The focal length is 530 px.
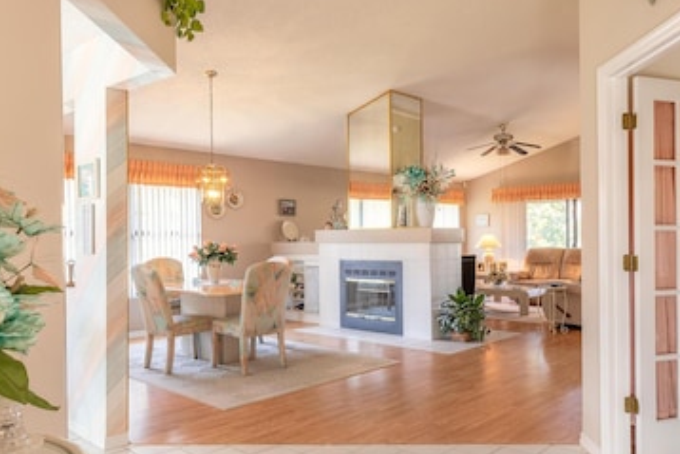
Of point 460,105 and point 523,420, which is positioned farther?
point 460,105

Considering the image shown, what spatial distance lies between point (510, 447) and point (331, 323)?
4106 mm

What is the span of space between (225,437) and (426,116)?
5172 mm

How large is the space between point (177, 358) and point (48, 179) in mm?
3919

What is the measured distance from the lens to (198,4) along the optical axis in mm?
2668

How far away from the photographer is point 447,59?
17.6 feet

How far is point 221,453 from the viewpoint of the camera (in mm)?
2976

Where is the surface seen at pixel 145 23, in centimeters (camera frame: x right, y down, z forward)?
(-84, -89, 246)

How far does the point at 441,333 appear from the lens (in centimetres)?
586

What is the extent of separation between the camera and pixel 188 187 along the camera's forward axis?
7.35 meters

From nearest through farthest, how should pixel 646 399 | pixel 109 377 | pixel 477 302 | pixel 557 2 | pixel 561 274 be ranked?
pixel 646 399
pixel 109 377
pixel 557 2
pixel 477 302
pixel 561 274

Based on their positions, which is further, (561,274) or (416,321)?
(561,274)

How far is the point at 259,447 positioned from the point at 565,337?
4.15 m

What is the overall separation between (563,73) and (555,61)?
1.50ft

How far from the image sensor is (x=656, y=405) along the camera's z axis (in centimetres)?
251

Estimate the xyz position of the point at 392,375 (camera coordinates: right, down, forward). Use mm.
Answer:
(466, 1278, 4487)

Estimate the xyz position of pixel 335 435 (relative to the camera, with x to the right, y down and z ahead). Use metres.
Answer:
(-0.01, 1.26, 3.16)

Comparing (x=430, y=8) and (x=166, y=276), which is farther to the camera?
(x=166, y=276)

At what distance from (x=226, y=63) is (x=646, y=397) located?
13.8 feet

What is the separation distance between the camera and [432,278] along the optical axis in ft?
19.2

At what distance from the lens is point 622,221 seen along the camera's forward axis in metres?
2.49

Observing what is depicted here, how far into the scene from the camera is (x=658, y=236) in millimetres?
2528

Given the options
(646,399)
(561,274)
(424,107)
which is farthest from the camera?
(561,274)
